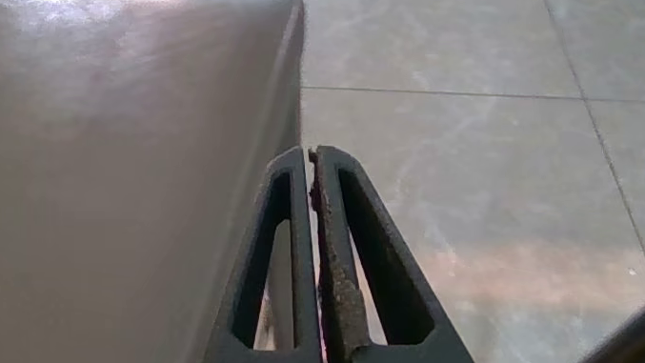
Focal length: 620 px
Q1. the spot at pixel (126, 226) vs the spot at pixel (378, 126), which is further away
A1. The spot at pixel (378, 126).

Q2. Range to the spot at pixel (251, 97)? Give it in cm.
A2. 33.5cm.

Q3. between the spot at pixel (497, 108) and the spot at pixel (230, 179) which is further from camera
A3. The spot at pixel (497, 108).

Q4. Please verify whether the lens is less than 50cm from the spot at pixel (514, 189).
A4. No.

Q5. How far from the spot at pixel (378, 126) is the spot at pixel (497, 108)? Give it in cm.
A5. 23.8cm.

